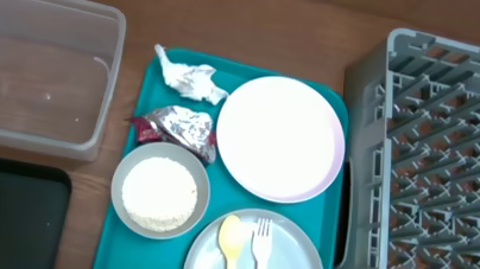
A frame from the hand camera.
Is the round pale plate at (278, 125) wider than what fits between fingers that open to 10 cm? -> yes
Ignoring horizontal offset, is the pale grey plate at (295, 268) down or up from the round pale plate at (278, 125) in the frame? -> down
